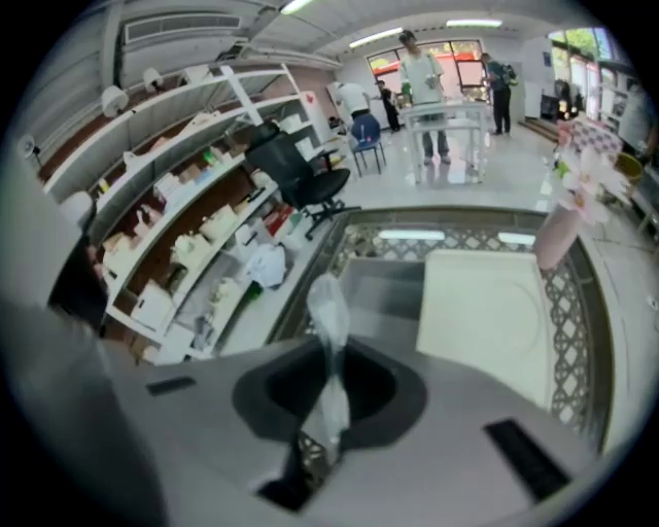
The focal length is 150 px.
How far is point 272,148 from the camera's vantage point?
1.147m

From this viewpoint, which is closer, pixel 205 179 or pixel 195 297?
pixel 205 179

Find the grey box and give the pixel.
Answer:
(387, 294)

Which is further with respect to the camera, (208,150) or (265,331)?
(208,150)

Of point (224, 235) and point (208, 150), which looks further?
point (208, 150)

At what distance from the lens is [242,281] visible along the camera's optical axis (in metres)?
1.330

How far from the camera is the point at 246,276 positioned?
1327 mm

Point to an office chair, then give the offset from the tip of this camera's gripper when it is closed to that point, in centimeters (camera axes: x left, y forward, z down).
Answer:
[304,174], offset (28.4, 126.6, -86.8)

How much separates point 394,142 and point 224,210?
3569 millimetres

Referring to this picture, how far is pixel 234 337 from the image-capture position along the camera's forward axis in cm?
119.8

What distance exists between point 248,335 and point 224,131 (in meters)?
2.218

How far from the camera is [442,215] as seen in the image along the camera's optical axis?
29.0 cm

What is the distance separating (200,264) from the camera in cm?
93.0

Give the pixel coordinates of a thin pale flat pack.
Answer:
(326, 309)

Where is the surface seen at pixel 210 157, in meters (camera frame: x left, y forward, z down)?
(1.149, 1.051, -0.934)

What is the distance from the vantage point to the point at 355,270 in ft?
0.833

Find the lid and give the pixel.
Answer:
[484,319]

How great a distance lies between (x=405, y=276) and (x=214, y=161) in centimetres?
174.7

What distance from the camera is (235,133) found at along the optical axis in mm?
1481

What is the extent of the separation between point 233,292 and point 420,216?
4.741 ft

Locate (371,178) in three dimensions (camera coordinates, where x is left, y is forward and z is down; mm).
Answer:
(-533, 2056, -1157)
